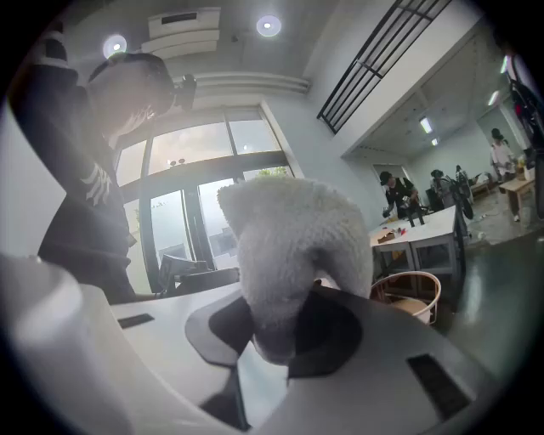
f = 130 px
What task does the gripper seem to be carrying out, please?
It seems to be gripping or handling a soft, fluffy object.
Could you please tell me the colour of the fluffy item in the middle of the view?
White or cream
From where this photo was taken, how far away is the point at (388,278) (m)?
Somewhere near 0.91 m.
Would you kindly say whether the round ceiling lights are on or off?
The round ceiling lights are on.
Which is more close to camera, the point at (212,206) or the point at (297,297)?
I'd say the point at (297,297).
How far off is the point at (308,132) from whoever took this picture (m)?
The point at (308,132) sits about 2.41 m away.
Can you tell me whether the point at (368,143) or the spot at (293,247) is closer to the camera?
The spot at (293,247) is the nearer one.
